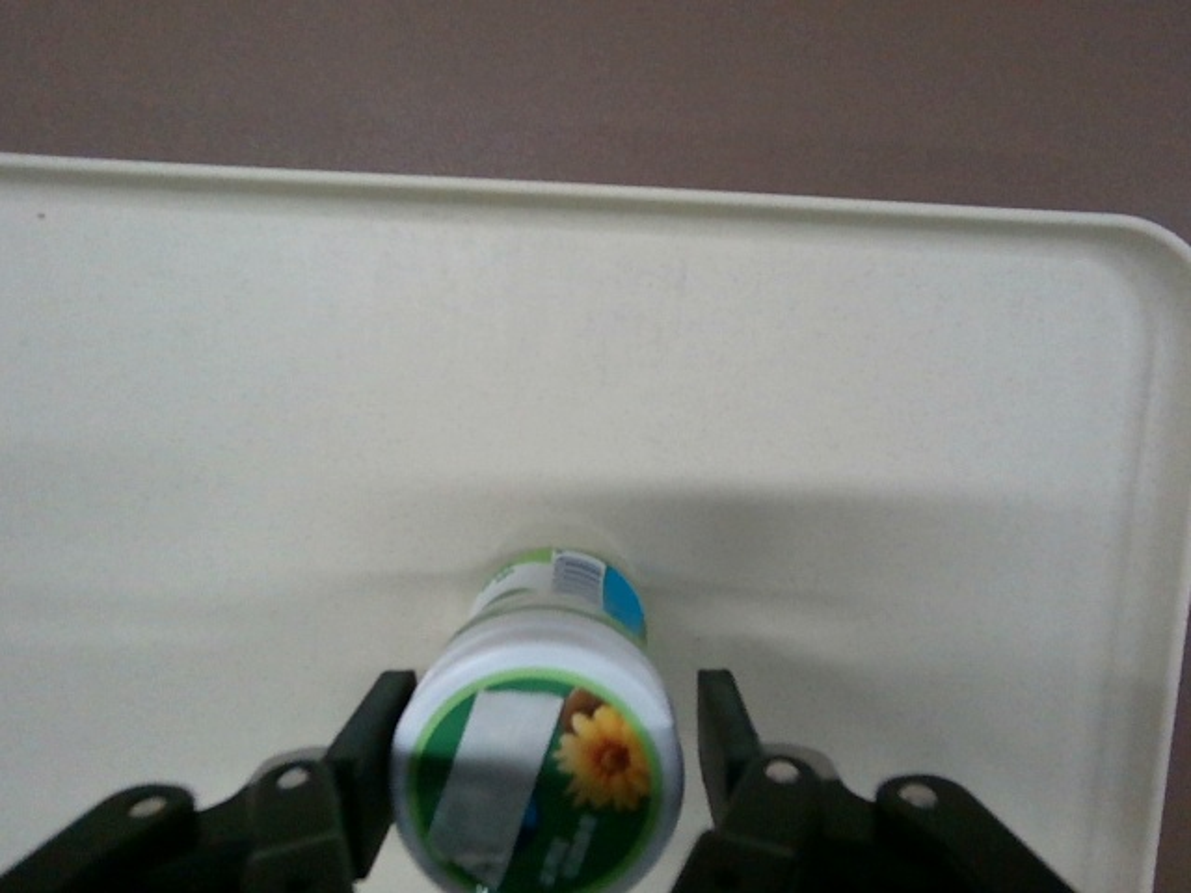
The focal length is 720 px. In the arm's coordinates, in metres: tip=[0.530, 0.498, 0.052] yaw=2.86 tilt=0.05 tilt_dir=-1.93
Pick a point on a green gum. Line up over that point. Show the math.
Green gum: pixel (540, 780)
Going straight down, the gripper lands at: (559, 693)
Error right in the image ~ -0.001 m
Error up in the image ~ -0.003 m
Image right, in the arm's axes = (cos(yaw), sin(yaw)) = (cos(2.86), sin(2.86)) = (-0.961, 0.278)
Image up, in the arm's axes = (-sin(yaw), cos(yaw)) = (-0.278, -0.961)
Move = error right * image right + error up * image up = -0.001 * (-0.961, 0.278) + (-0.003) * (-0.278, -0.961) = (0.002, 0.003) m
New position = tip + move = (0.530, 0.498) + (0.002, 0.003) = (0.532, 0.501) m
Distance to move = sqrt(0.002**2 + 0.003**2) = 0.004 m
Lined up already (within 0.02 m)? 0.004 < 0.02, so yes
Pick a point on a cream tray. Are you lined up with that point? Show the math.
Cream tray: pixel (280, 335)
Going straight down, the gripper lands at: (559, 693)
Error right in the image ~ -0.080 m
Error up in the image ~ 0.083 m
Image right, in the arm's axes = (cos(yaw), sin(yaw)) = (cos(2.86), sin(2.86)) = (-0.961, 0.278)
Image up, in the arm's axes = (-sin(yaw), cos(yaw)) = (-0.278, -0.961)
Move = error right * image right + error up * image up = -0.080 * (-0.961, 0.278) + 0.083 * (-0.278, -0.961) = (0.054, -0.102) m
New position = tip + move = (0.530, 0.498) + (0.054, -0.102) = (0.584, 0.396) m
Distance to move = sqrt(0.054**2 + (-0.102)**2) = 0.115 m
Lined up (within 0.02 m)? 0.115 >= 0.02, so no
